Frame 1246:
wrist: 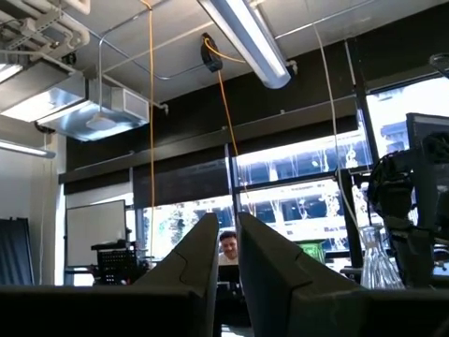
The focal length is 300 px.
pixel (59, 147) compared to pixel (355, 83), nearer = pixel (355, 83)
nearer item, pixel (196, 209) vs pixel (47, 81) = pixel (47, 81)
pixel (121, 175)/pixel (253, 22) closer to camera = pixel (253, 22)
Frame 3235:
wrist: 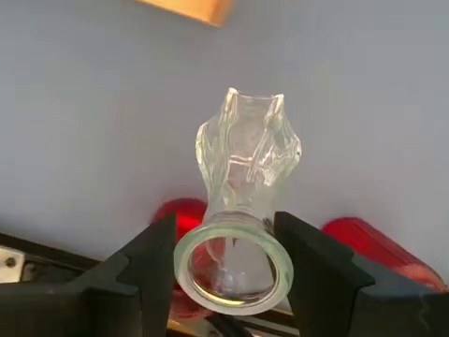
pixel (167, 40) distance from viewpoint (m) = 0.24
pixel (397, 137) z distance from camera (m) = 0.29
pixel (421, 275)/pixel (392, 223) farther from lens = pixel (392, 223)
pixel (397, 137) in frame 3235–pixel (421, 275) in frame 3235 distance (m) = 0.13
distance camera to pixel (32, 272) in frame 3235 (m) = 0.25
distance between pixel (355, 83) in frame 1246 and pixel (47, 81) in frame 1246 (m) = 2.85
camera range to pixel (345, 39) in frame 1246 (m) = 3.07
